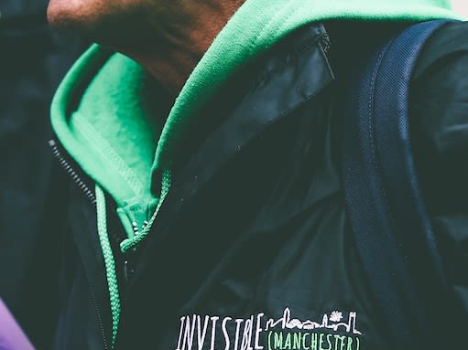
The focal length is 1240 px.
Input: Camera-to-green drawstring cord at column 122, row 248 range? Round it.
Output: Along the camera's viewing axis, the green drawstring cord at column 122, row 248 is 83cm out.
